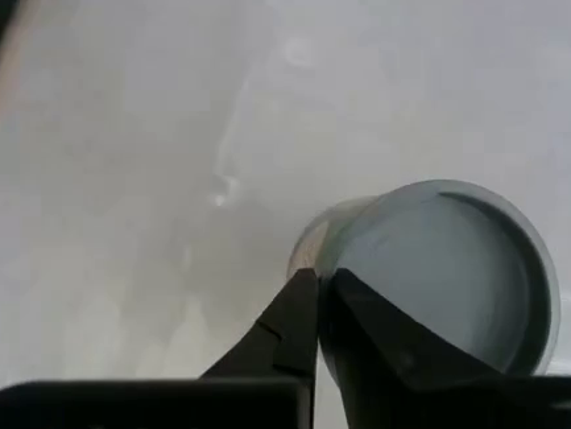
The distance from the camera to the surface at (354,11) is 21.2 cm.
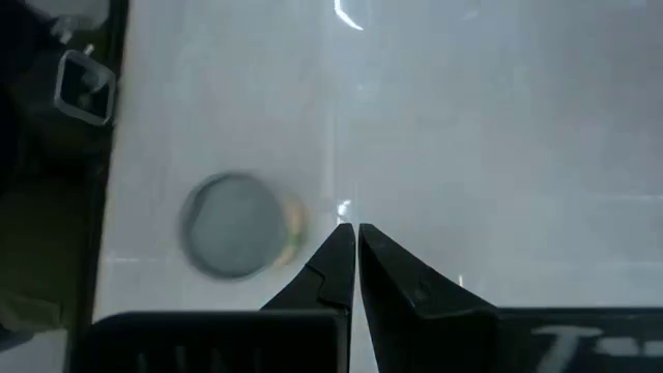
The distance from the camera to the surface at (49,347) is 26.4 cm.
